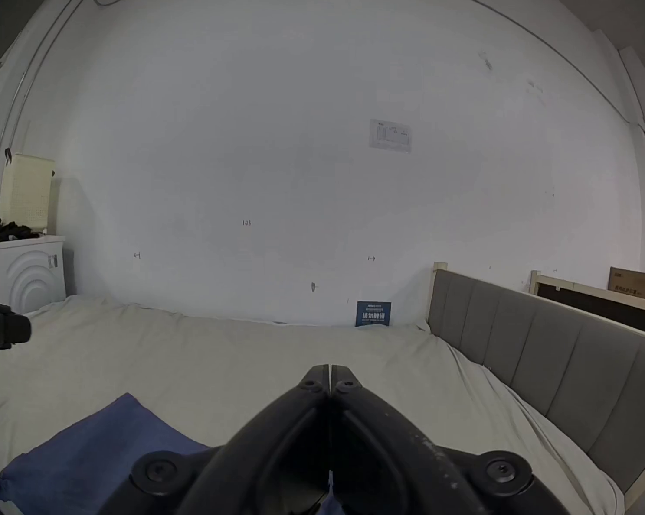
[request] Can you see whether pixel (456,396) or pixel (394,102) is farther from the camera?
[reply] pixel (394,102)
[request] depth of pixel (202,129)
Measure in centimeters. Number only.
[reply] 108.2
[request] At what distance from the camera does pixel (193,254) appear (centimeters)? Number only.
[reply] 113.6
